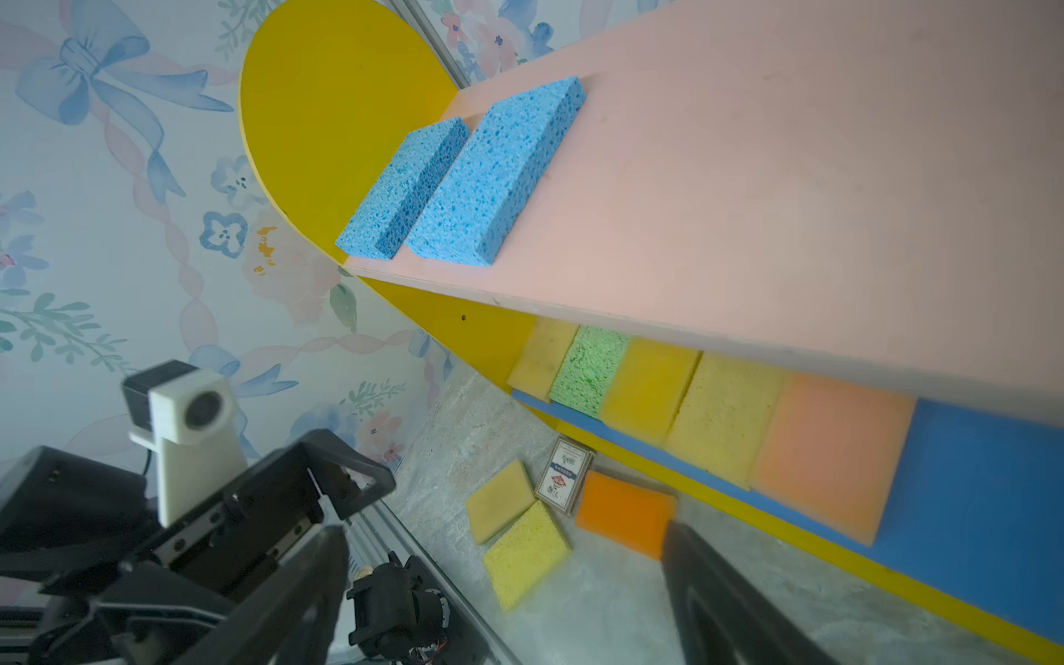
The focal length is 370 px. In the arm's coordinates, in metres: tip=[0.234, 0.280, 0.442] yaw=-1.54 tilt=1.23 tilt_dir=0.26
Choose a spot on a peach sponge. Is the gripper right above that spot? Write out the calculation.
Peach sponge: pixel (829, 455)
Spot straight below the gripper: (544, 560)
Error right in the image ≈ 0.114 m
Error up in the image ≈ 0.081 m
Image right, in the arm's axes = (cos(yaw), sin(yaw)) = (cos(-1.54), sin(-1.54)) = (0.031, -1.000)
Image up, in the arm's axes = (-sin(yaw), cos(yaw)) = (1.000, 0.031)
Move = error right * image right + error up * image up = 0.114 * (0.031, -1.000) + 0.081 * (1.000, 0.031) = (0.085, -0.111) m
Target = tip + move = (0.234, 0.280) + (0.085, -0.111) = (0.319, 0.169) m
Distance to move = sqrt(0.085^2 + (-0.111)^2) = 0.140 m
Lined up (within 0.02 m)? 0.140 >= 0.02, so no
